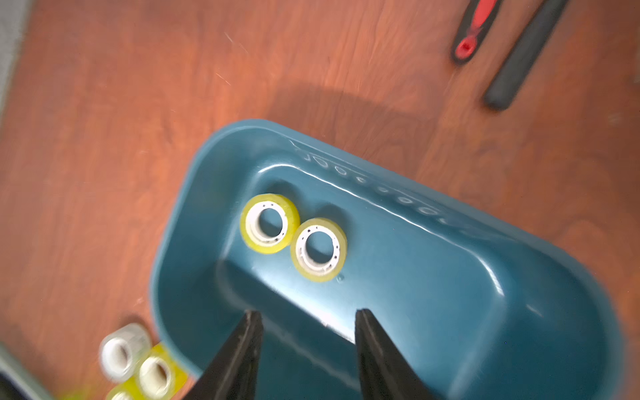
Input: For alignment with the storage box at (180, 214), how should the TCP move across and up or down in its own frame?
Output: 9.5 cm to the left and 0.7 cm up should do it.
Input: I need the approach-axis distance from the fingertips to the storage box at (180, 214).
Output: Estimated 7.3 cm.
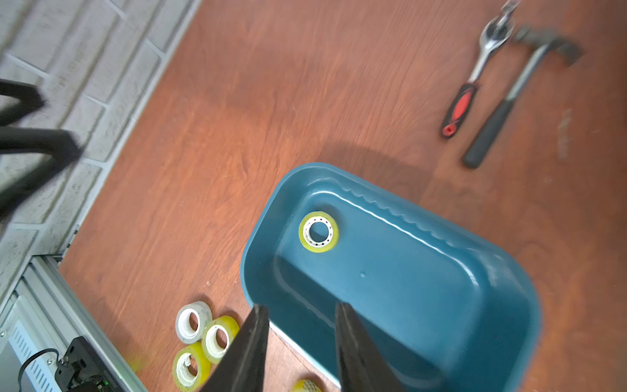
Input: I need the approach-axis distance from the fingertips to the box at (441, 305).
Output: Estimated 9.7 cm.
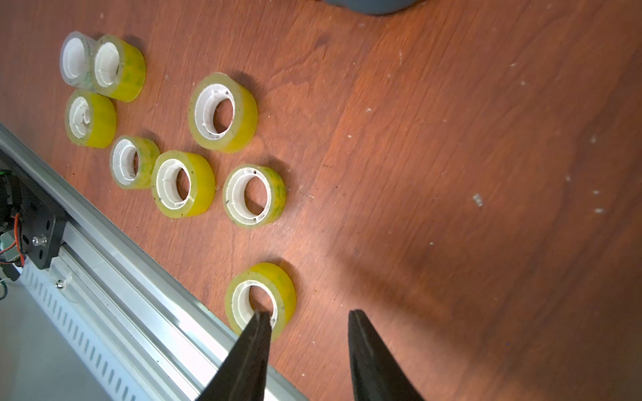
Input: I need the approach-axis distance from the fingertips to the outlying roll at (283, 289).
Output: Estimated 4.3 cm.
